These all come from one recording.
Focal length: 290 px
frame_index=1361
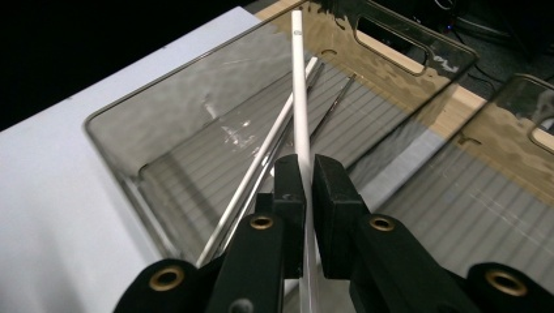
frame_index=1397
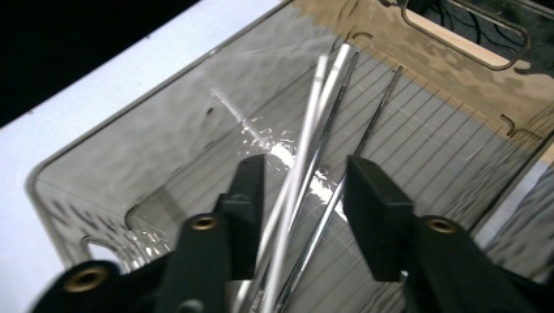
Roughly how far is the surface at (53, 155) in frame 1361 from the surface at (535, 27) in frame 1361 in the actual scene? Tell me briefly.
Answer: 58.1 in or so.
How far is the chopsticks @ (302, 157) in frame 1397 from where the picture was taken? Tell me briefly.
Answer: I'd say 8.2 in.
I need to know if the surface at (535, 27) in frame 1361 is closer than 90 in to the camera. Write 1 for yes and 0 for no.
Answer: 1
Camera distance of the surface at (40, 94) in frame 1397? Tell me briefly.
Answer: Somewhere near 11.3 in.
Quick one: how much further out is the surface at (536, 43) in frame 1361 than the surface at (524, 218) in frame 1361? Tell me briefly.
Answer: 32.1 in behind.
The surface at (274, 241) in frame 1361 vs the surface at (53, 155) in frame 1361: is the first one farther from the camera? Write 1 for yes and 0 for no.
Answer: 0
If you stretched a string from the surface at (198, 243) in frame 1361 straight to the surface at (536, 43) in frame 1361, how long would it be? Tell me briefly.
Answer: That's roughly 54.5 in.
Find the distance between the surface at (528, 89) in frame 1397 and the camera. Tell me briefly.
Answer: It's 7.2 in away.
